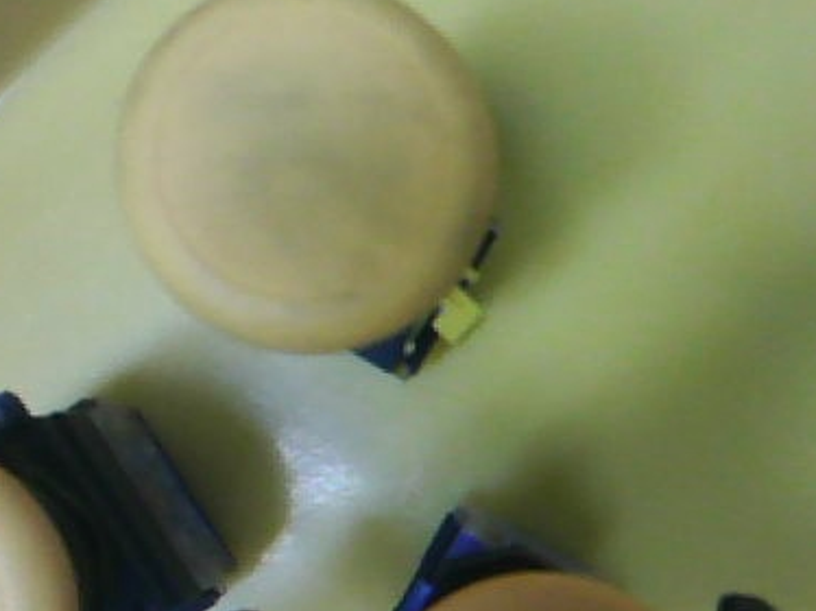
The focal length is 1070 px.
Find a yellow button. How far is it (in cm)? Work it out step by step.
Pixel: (310, 140)
Opposite edges: (121, 163), (496, 163)
Size in the image = 496 - 121 = 375 px
Actual size ≈ 3.8 cm
Depth = focal length · actual size / size in the image = 1070 · 3.8 / 375 = 10.8 cm
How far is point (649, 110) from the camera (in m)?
0.186
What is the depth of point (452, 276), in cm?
11.3
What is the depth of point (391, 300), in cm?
11.0
